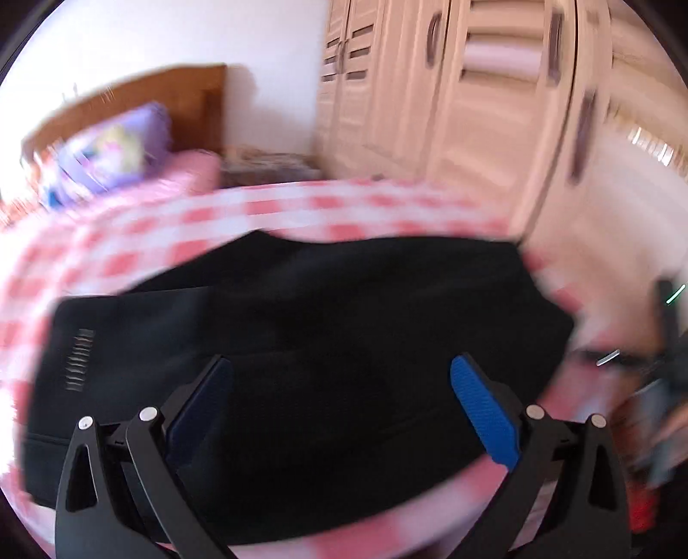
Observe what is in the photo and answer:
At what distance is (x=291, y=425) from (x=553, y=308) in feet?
1.163

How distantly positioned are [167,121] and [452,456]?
5.358ft

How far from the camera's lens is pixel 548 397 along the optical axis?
0.651 feet

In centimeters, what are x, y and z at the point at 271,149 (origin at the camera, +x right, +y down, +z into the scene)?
(-48.7, -91.3, 160.9)

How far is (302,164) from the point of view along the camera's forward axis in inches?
58.98

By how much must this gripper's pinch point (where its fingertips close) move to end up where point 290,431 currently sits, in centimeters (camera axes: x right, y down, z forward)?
(-3.4, 6.2, 2.1)

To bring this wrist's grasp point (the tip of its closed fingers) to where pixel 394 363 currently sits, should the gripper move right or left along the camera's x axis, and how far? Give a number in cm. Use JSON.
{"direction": "right", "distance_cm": 4.3}

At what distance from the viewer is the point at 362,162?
109.1 cm

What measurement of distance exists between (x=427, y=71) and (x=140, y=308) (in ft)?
2.957

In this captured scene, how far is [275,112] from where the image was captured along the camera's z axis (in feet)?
4.774

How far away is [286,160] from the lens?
1.507m

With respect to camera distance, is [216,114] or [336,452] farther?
[216,114]

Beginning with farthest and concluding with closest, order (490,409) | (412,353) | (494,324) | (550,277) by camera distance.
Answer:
(550,277), (494,324), (412,353), (490,409)

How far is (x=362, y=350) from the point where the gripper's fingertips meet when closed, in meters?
0.086

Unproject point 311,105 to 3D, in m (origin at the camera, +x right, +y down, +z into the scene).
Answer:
(-0.215, -1.204, 1.504)

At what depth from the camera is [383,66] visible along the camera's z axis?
77.0 centimetres

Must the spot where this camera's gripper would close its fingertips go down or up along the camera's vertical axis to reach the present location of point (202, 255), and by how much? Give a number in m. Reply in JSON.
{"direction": "up", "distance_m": 0.065}

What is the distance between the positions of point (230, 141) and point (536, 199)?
1725 mm

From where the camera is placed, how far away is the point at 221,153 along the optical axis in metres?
1.421

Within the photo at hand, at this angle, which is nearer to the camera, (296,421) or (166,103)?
(296,421)

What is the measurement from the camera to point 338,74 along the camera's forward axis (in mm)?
1125

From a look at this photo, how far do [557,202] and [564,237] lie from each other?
0.072 meters

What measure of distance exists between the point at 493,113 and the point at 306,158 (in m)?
1.422

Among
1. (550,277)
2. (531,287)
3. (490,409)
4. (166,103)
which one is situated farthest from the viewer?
(166,103)

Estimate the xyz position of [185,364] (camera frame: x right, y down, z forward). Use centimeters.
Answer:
(-10.5, 5.5, 14.9)

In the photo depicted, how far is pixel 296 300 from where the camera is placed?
0.788 feet

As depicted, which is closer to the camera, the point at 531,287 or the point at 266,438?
the point at 266,438
